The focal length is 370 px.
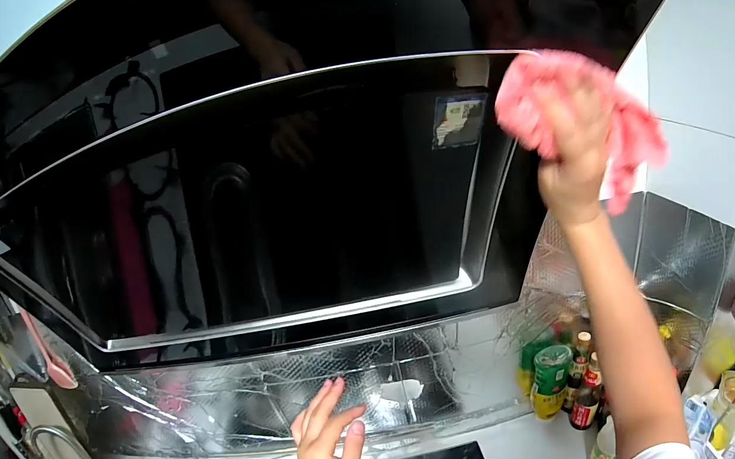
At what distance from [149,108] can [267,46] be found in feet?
2.178

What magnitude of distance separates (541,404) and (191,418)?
900 mm

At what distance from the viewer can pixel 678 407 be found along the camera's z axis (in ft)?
0.714

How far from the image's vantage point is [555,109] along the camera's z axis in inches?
9.53

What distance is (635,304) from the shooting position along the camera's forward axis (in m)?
0.274

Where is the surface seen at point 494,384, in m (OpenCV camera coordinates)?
(0.301, 0.382, 0.800)

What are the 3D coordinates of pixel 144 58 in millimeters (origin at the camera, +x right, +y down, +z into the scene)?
(-727, -531, 903)

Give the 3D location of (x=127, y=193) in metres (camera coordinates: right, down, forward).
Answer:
(-0.827, -0.128, 1.052)

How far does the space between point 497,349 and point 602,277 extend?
1.676 ft

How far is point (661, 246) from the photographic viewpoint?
2.030ft

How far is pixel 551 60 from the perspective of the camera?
227 millimetres

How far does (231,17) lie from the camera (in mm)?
567

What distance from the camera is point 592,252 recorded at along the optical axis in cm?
29.8

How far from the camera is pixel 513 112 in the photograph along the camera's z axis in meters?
0.259

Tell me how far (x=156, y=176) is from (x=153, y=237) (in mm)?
199

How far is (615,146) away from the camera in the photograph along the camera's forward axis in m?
0.270
